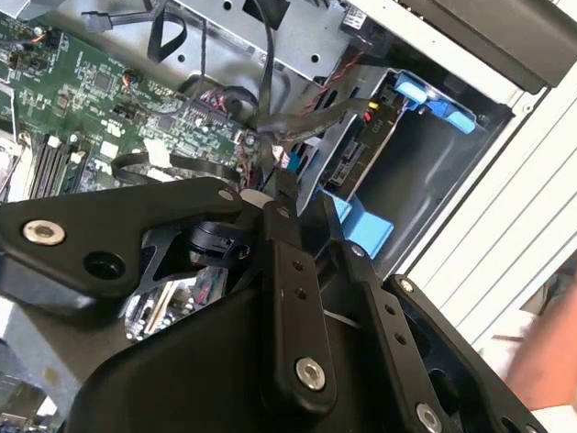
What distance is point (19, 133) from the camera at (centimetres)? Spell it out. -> Thirty-one centimetres
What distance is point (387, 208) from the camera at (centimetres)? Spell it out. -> Twenty-six centimetres
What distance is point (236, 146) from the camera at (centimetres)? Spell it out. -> Thirty-three centimetres
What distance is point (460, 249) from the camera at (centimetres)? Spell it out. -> Forty-two centimetres
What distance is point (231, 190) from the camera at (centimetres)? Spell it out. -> Eleven centimetres
